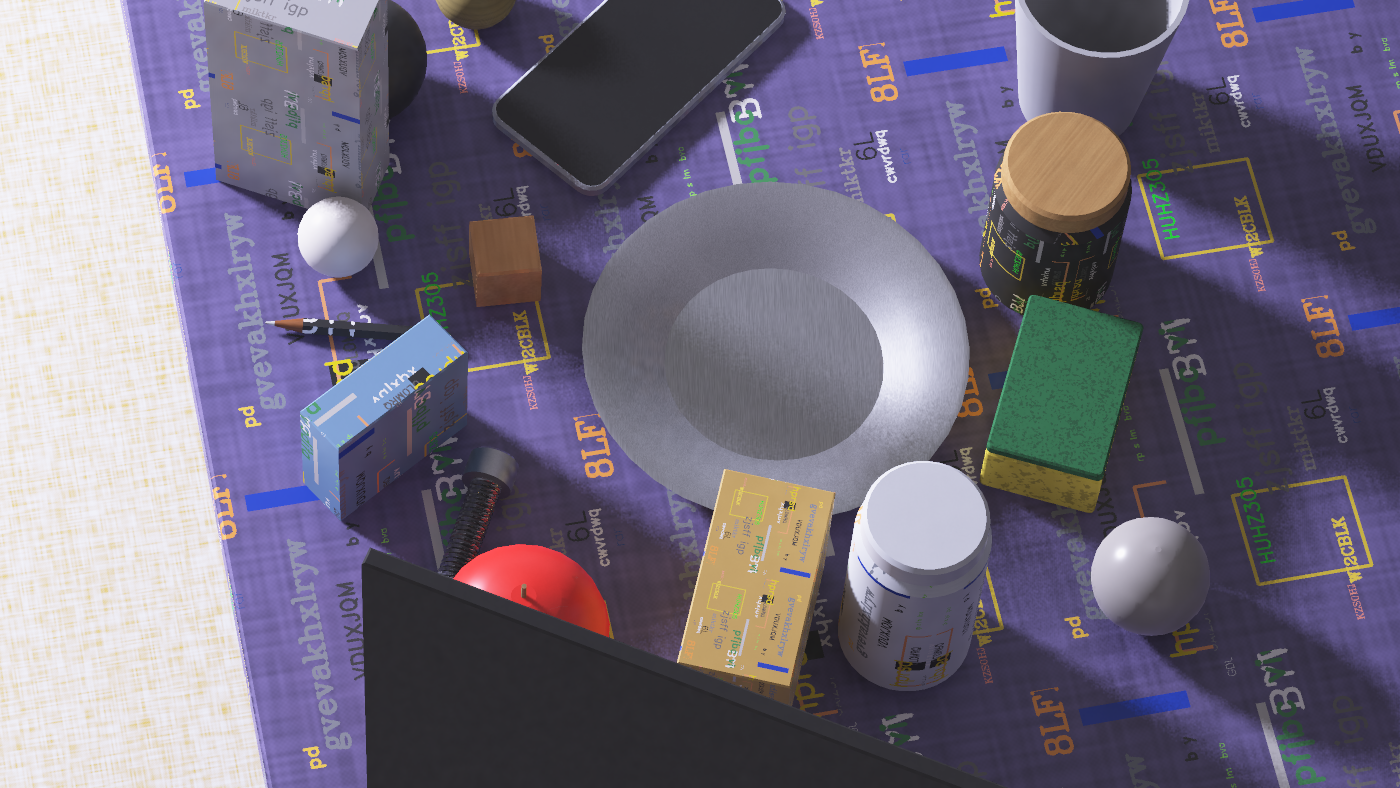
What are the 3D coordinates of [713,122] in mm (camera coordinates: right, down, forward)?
(7, -137, 2507)

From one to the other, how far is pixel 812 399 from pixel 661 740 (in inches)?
22.07

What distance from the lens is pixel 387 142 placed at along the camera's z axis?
2464mm

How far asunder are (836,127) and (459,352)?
268 millimetres

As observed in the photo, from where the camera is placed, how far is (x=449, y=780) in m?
1.997

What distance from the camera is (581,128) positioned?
2492 millimetres

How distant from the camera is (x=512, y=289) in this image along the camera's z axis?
2437mm

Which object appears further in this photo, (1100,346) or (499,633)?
(1100,346)

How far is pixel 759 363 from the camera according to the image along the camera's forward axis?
243.7 cm

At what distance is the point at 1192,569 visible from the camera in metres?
2.342

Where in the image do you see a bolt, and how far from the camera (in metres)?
(478,505), 2.374 metres

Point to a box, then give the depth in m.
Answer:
(758, 584), 2.295 m

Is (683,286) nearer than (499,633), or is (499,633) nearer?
(499,633)

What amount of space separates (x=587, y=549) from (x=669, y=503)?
47 mm

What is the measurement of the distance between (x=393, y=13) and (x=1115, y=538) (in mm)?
447

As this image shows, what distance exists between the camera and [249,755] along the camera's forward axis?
3105 millimetres

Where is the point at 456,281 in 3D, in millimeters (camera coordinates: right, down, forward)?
(-121, -56, 2455)

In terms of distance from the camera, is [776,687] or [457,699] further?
[776,687]

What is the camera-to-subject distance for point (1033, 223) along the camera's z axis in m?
2.386
